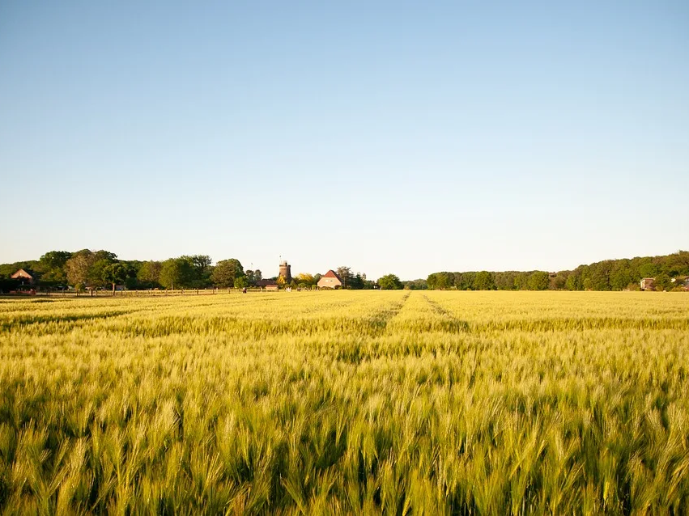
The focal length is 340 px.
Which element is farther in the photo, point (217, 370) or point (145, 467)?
point (217, 370)

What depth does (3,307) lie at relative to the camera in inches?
720

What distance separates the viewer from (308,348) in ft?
18.7

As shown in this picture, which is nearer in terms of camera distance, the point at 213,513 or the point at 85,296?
the point at 213,513

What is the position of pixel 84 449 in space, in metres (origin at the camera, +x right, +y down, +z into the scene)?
(-1.29, 0.95, 1.73)

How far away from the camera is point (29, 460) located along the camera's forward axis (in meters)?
1.63

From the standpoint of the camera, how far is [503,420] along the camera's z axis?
2193 mm

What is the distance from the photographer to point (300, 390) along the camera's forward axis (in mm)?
3030

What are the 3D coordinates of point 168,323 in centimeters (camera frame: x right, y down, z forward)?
(-539, 203, 1064)

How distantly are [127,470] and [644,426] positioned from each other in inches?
120

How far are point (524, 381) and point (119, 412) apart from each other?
3.42 meters

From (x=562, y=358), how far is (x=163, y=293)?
80894 mm

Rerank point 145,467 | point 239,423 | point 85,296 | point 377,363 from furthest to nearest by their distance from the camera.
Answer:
point 85,296 > point 377,363 > point 239,423 > point 145,467

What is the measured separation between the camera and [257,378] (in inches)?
129

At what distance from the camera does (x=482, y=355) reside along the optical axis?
4.91 meters

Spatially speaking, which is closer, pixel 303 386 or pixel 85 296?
pixel 303 386

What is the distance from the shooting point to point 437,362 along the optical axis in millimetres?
4408

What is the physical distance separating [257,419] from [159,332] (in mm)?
8118

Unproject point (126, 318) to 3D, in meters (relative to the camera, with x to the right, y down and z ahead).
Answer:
(-7.58, 2.13, 12.09)

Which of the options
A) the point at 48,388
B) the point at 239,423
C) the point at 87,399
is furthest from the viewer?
the point at 48,388

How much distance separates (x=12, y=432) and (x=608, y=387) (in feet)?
14.9

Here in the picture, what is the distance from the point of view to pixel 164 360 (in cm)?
433

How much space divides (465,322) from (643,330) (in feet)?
14.9
